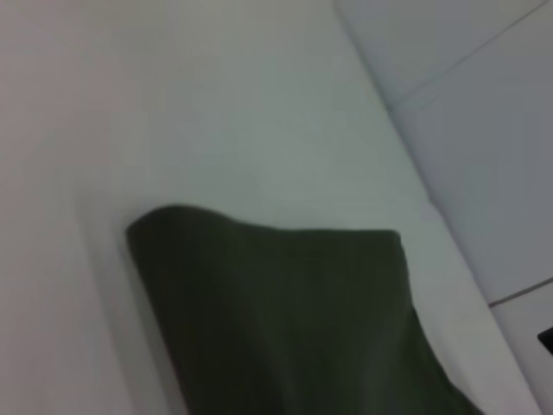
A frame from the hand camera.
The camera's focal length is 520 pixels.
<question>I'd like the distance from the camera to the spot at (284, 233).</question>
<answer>38.2 cm</answer>
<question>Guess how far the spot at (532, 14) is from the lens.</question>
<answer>79.0 cm</answer>
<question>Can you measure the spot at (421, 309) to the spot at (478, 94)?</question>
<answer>43.9 cm</answer>
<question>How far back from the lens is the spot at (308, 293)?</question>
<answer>36.3 cm</answer>
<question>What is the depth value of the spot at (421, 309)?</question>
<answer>53.0 cm</answer>
